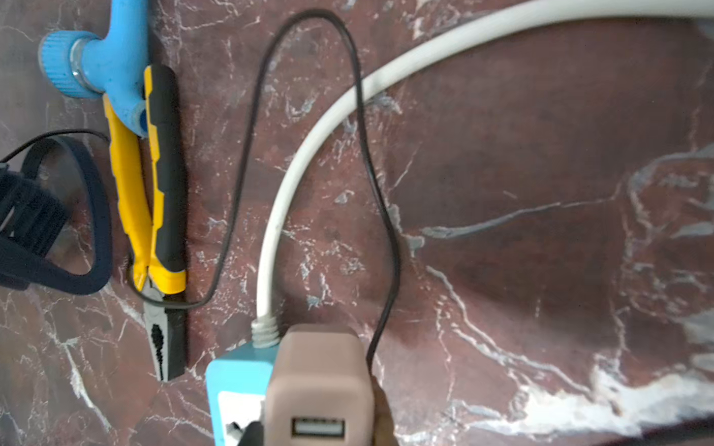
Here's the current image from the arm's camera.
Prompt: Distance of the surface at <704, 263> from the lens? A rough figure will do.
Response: 4 inches

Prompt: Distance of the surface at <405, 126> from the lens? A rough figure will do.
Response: 6 inches

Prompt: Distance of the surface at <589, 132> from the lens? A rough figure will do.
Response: 5 inches

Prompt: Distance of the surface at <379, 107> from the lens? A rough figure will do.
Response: 6 inches

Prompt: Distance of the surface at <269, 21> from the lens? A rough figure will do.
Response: 7 inches

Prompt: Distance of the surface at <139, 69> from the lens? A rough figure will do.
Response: 8 inches

